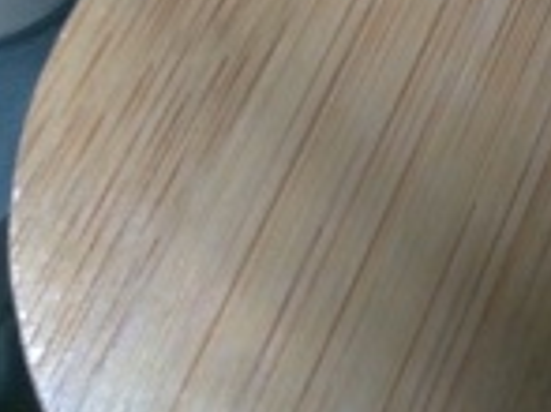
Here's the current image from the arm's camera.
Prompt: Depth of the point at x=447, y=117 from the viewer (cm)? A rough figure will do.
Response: 6 cm

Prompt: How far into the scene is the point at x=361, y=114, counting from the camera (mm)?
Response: 57 mm

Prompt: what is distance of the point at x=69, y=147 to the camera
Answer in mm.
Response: 59 mm

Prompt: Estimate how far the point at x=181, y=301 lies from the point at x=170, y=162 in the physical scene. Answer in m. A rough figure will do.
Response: 0.01 m

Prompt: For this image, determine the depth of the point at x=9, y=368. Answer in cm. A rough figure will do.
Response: 7 cm

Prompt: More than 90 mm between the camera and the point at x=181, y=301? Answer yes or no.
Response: No

